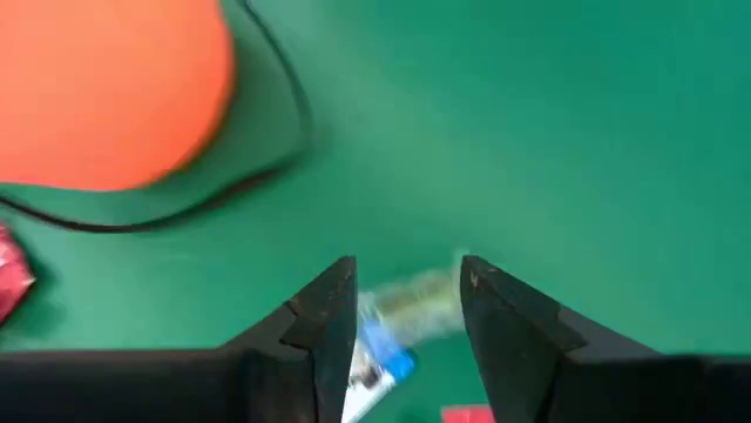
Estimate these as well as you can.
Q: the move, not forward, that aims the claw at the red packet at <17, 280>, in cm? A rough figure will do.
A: 25 cm to the left, 8 cm down.
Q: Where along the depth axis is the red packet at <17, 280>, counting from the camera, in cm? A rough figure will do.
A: About 26 cm.
